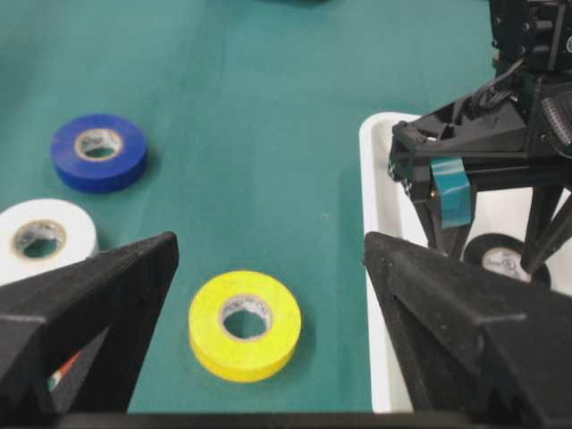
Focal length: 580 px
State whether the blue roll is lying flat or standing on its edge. lying flat
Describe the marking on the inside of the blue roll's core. printed dark lettering
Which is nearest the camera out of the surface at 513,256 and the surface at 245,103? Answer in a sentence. Looking at the surface at 513,256 and the surface at 245,103, what sits nearer the lens is the surface at 513,256.
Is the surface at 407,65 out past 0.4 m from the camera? Yes
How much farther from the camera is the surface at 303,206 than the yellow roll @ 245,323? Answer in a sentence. The difference in camera distance, the surface at 303,206 minus the yellow roll @ 245,323, is 0.075 m.
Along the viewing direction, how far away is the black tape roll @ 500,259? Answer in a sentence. Relative to the camera, the black tape roll @ 500,259 sits at a depth of 0.435 m.
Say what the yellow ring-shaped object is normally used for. taping or sticking things
